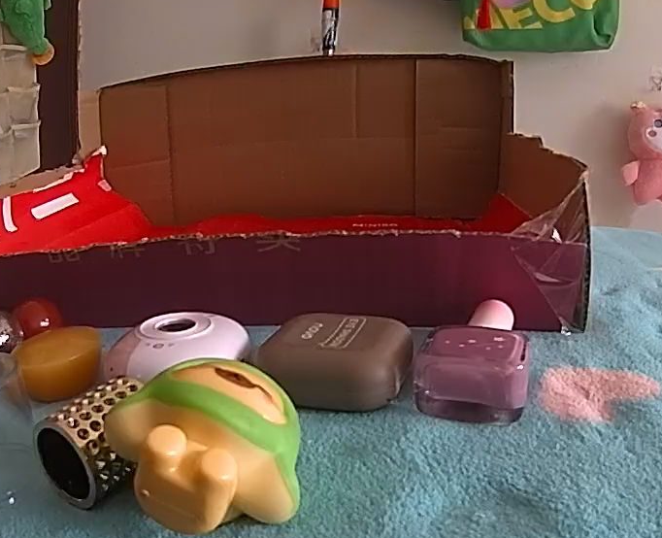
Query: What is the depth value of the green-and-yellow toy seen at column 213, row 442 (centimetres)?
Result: approximately 11.7 centimetres
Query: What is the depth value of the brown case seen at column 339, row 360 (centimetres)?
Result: approximately 18.1 centimetres
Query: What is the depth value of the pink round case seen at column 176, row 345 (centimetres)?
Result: approximately 18.3 centimetres
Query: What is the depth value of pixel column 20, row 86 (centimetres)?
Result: approximately 118.6 centimetres
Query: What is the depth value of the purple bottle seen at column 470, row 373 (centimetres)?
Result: approximately 17.1 centimetres
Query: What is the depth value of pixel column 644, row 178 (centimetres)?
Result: approximately 114.1 centimetres
